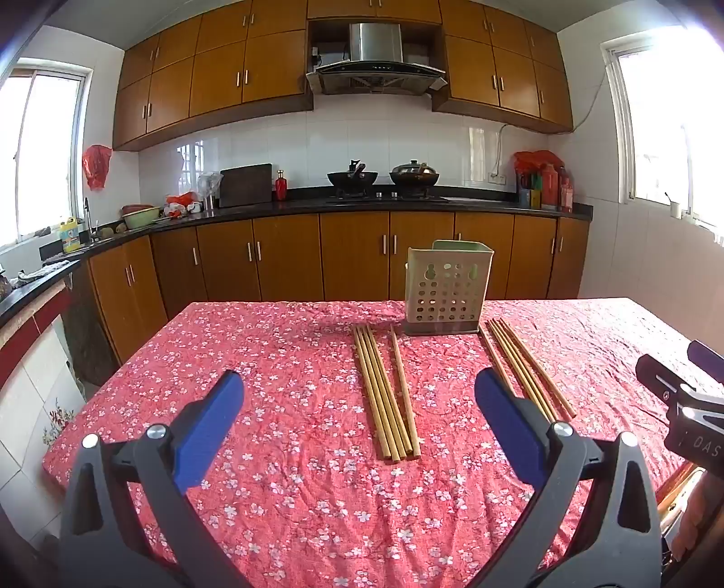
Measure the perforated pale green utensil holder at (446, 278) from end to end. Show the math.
Actual size ≈ 16.0 cm
Edge pixels: (446, 334), (451, 240)
Size in pixels = √((451 − 446)² + (334 − 240)²) = 94 px
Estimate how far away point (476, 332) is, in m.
0.454
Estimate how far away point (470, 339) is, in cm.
43.8
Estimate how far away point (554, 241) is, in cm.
157.8
